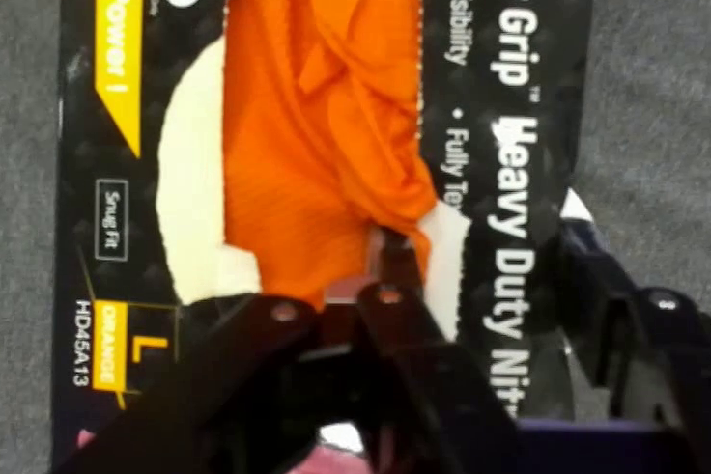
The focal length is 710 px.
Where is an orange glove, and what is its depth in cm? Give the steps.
Position in the image: (326, 170)
Opposite edges: (223, 114), (418, 110)
Apparent span = √((418 - 223)² + (114 - 110)²) = 195 px
Physical span ≈ 4.3 cm
Distance from the camera = focal length · physical span / apparent span = 710 · 4.3 / 195 = 15.7 cm
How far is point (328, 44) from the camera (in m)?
0.152
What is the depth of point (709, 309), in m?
0.318
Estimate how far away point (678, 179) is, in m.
0.312
